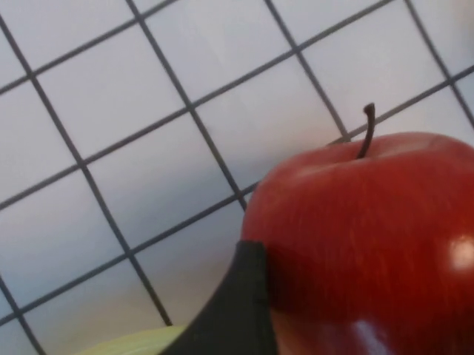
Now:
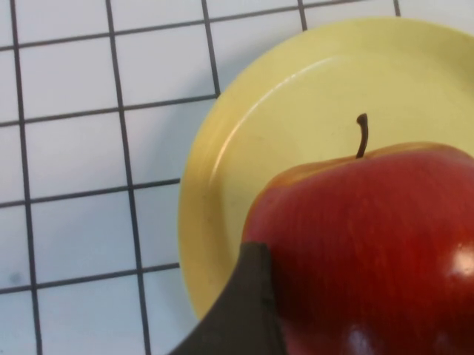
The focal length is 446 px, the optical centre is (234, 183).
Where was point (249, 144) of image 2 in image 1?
out of view
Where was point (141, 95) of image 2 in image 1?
out of view
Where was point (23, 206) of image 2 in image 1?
out of view
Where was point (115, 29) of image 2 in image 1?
out of view
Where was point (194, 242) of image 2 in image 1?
out of view
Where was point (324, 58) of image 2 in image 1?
out of view
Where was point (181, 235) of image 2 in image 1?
out of view
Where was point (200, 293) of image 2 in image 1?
out of view
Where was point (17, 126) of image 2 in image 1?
out of view
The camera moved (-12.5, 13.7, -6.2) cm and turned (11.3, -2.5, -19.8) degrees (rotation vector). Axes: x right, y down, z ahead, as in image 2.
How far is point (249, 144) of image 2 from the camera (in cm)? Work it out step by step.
Same point in image 1: out of view, so can't triangulate
Depth ≈ 21.1 cm
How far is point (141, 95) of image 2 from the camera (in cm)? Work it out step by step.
Same point in image 1: out of view, so can't triangulate
Depth ≈ 21.9 cm
